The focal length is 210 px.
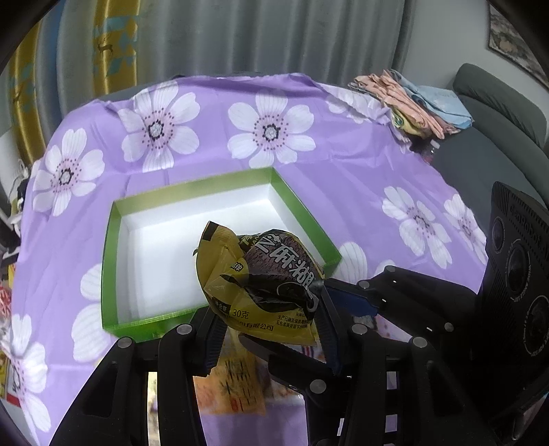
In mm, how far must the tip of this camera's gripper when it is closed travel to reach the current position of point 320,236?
144

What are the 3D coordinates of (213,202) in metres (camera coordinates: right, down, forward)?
(-0.098, -0.053, 0.341)

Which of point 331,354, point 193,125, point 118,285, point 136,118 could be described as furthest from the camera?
point 193,125

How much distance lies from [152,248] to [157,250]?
0.01 metres

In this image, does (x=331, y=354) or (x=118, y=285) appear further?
(x=118, y=285)

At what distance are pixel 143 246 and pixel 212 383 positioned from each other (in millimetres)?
234

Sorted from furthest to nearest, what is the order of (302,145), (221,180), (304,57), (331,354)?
(304,57)
(302,145)
(221,180)
(331,354)

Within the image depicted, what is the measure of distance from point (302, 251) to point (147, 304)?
0.24 metres

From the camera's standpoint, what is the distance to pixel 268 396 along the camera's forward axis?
15.4 cm

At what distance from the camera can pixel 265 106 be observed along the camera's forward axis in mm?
481

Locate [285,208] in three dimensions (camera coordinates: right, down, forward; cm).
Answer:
(2.0, -4.1, 33.2)

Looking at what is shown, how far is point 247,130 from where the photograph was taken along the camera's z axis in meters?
0.49

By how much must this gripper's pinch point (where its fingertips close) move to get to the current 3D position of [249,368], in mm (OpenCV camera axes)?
(-20, 83, 26)

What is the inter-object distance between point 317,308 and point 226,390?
0.13 m

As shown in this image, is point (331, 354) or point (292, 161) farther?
point (292, 161)

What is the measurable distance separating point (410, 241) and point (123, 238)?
1.690ft

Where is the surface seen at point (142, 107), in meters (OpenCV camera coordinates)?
(-0.311, -0.302, 0.367)

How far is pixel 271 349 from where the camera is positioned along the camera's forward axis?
0.280ft

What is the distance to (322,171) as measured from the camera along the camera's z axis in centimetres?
47.3

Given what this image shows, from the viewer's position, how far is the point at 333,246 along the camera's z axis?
0.24m

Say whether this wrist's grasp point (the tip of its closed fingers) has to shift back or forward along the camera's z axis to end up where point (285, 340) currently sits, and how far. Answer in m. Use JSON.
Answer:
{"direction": "back", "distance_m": 0.046}

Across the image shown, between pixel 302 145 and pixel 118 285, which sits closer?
pixel 118 285

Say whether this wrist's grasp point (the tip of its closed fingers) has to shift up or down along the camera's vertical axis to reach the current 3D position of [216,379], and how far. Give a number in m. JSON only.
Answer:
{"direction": "down", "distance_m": 0.092}

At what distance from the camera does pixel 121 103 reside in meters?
0.32

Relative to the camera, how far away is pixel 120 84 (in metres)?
0.53

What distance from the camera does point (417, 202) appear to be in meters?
0.48
